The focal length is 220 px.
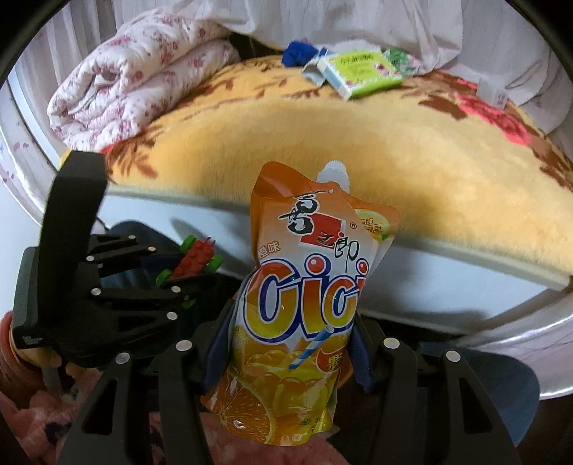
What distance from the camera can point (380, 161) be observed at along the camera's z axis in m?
0.16

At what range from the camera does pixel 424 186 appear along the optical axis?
14.6 centimetres

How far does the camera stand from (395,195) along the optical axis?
0.16 meters

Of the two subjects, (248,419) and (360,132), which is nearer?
(248,419)

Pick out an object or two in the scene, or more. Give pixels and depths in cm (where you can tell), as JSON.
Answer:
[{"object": "white spout", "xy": [334, 174], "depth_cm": 12.9}, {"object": "toy car", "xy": [195, 259], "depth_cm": 18.4}, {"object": "green-white box", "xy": [362, 73], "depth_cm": 25.5}, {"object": "folded floral quilt", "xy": [136, 75]}, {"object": "small white box", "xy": [492, 93]}, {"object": "yellow flowered blanket", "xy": [340, 143], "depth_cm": 17.4}]

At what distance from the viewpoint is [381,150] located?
0.530 ft

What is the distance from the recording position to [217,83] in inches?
16.83

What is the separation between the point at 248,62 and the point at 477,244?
77.1cm

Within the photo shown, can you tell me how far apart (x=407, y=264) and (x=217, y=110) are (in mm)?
361

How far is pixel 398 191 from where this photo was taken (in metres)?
0.15

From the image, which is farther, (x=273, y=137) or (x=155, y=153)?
(x=155, y=153)

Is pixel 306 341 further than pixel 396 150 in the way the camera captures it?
No

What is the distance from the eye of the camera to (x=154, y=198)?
28.9 cm

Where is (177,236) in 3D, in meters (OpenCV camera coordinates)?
(-0.273, -0.030, 0.495)

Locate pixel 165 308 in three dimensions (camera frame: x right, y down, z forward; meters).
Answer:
(-0.086, 0.042, 0.132)

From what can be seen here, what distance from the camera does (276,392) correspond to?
8.0 cm

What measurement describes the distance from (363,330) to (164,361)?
82 mm

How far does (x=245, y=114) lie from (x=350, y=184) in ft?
0.58
